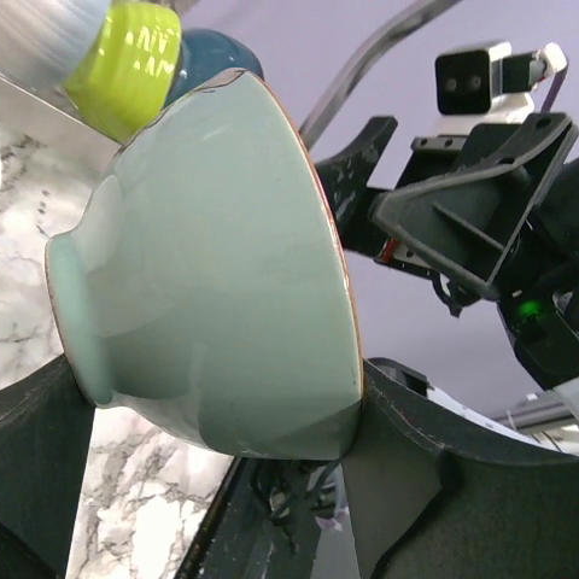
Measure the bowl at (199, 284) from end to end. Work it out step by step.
Physical span: about 8.5 cm
Edge pixels: (157, 118), (241, 455)
Span in the image = sqrt((241 - 157)^2 + (455 - 118)^2) = 347 px
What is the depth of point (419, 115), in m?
0.622
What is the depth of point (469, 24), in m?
0.567
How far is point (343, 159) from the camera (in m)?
0.316
